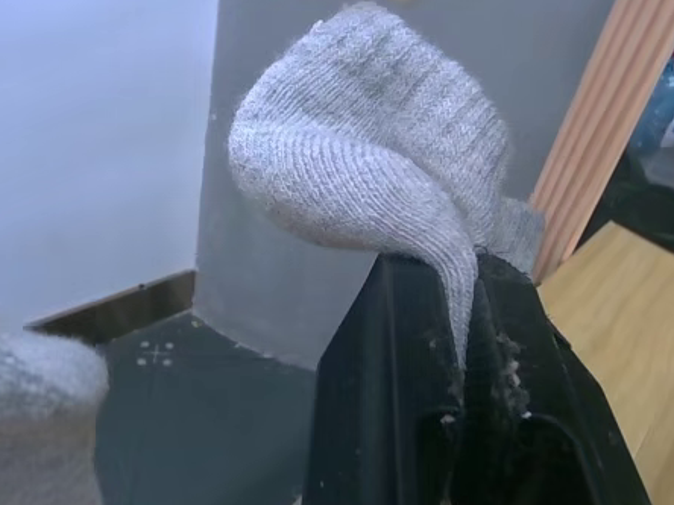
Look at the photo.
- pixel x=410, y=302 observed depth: 0.071 m
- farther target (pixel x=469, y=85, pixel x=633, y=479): pixel x=469, y=85
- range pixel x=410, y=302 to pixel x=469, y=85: 0.048 m
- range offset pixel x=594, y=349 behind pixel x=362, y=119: 0.252 m
